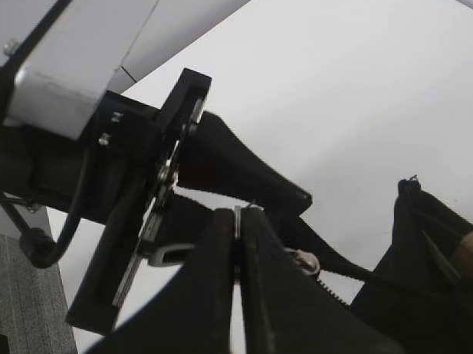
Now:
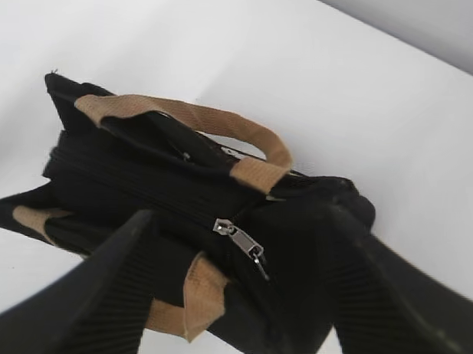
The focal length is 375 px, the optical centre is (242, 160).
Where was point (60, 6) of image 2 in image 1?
[292, 52]
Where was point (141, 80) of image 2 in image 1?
[383, 159]
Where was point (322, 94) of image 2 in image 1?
out of view
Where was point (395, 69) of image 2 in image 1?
out of view
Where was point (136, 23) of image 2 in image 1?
[387, 90]
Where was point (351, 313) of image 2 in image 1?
on the gripper
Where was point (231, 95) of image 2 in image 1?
out of view
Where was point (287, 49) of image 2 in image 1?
out of view
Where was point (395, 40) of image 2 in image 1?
out of view
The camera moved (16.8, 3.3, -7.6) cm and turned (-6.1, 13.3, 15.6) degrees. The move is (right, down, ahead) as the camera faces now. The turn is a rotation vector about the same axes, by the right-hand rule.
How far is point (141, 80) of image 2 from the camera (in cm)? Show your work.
Same point in image 1: (383, 159)
Lens distortion: small
With the camera's turn undone = (383, 159) rotated by (6.1, -13.3, -15.6) degrees = (282, 96)
Disparity in x = 282 - 141 = 141 px
Pixels from centre = 282 - 242 = 40 px
Depth = (focal length * move right - pixels from centre * move ahead) / disparity = (375 * 16.8 - 40 * (-7.6)) / 141 = (6300 - (-304)) / 141 = 6604 / 141 = 46.8 cm
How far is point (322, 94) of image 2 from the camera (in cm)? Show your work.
Same point in image 1: out of view, so can't triangulate
Estimated depth ≈ 40.3 cm
